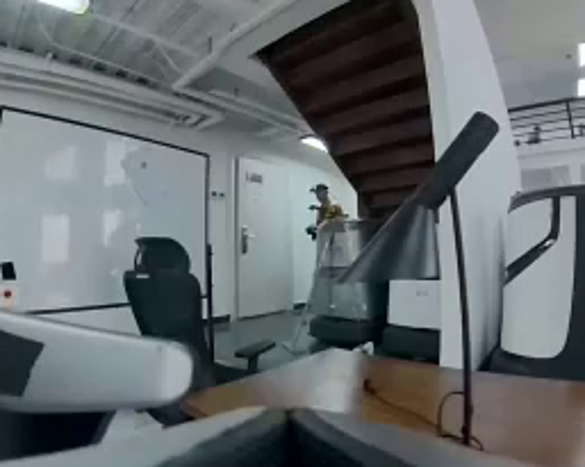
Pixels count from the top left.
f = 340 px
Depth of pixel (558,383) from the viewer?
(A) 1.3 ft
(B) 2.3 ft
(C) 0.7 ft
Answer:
(B)
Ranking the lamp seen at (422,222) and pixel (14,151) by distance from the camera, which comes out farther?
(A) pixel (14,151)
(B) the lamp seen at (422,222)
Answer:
(A)
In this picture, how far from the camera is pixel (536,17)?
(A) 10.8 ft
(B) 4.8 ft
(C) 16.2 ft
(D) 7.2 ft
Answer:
(C)
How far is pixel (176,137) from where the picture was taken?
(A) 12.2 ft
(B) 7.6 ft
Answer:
(A)
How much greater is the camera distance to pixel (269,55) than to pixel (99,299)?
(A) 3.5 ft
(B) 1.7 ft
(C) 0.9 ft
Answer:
(A)
